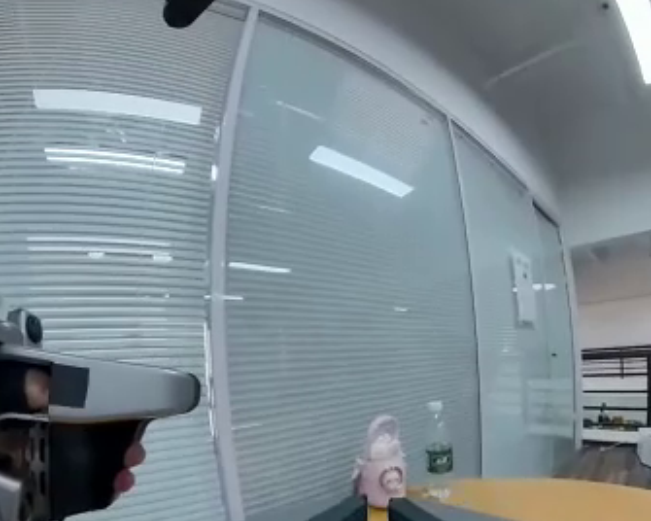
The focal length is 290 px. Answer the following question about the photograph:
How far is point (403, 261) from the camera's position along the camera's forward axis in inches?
41.25

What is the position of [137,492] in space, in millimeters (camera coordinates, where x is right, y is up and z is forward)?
(-426, -446, 448)

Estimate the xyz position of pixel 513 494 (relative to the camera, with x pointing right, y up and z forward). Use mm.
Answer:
(417, -499, 426)

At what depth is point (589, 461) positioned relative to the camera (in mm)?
1515

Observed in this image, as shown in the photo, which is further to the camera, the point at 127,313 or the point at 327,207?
the point at 327,207

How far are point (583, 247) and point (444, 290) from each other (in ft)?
8.448

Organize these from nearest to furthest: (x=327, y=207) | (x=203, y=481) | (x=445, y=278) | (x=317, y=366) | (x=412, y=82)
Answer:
(x=203, y=481), (x=317, y=366), (x=327, y=207), (x=445, y=278), (x=412, y=82)

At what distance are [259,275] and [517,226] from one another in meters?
1.799

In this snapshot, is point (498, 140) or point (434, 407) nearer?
point (434, 407)

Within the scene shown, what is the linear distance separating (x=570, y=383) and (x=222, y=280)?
2.890 m

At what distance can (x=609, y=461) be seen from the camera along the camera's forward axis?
1.414 m

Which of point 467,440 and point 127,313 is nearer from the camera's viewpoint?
point 127,313

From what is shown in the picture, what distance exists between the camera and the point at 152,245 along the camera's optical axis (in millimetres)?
648

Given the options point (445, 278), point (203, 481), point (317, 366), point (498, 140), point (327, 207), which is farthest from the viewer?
point (498, 140)

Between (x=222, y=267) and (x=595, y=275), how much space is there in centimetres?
521.8

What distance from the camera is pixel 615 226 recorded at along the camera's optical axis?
2188 millimetres

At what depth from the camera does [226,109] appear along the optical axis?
83.9 cm

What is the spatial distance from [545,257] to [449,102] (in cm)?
141.7

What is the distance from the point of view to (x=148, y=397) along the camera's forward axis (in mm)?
131

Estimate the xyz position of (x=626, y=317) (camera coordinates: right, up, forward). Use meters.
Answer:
(4.465, -0.517, 3.033)

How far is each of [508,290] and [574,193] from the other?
2.172m

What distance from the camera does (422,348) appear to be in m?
0.984

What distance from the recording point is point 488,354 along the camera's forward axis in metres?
1.204
